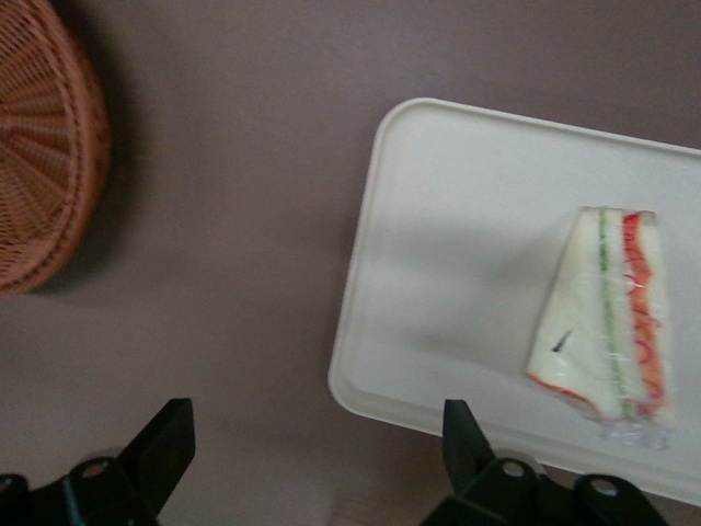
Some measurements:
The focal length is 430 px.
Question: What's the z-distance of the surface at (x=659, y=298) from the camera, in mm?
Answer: Depth: 287 mm.

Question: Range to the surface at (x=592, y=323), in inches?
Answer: It's about 11.5 in away.

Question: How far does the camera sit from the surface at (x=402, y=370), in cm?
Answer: It's 36.6 cm away.

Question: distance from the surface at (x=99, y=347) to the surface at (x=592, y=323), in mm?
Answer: Around 436 mm, point to point.

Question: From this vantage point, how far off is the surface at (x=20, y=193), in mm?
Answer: That's 369 mm.

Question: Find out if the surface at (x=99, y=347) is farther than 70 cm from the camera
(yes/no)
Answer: No.

